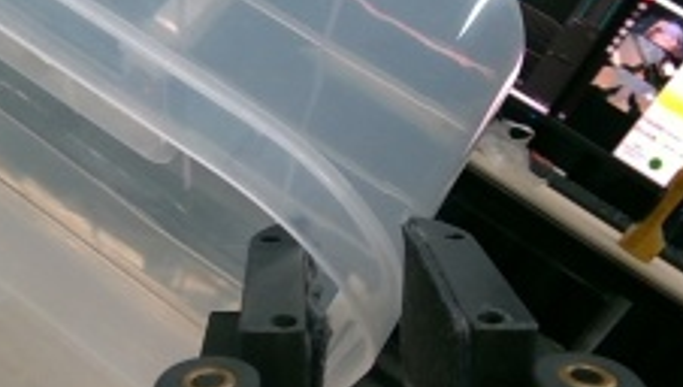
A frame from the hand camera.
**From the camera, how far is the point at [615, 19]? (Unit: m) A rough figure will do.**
about 1.53 m

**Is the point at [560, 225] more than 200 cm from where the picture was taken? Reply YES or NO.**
NO

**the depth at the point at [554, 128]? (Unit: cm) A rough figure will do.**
about 160 cm

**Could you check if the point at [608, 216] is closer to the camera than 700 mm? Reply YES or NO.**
NO

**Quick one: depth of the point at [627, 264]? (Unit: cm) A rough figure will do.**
about 111 cm

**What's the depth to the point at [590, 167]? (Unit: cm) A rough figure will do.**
about 159 cm

